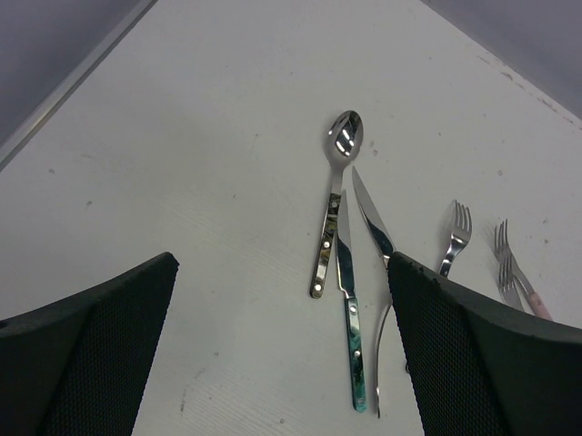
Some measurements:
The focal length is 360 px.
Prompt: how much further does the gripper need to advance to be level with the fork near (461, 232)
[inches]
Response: approximately 7 inches

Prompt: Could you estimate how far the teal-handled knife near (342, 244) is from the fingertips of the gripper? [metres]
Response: approximately 0.25 metres

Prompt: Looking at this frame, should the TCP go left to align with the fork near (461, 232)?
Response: no

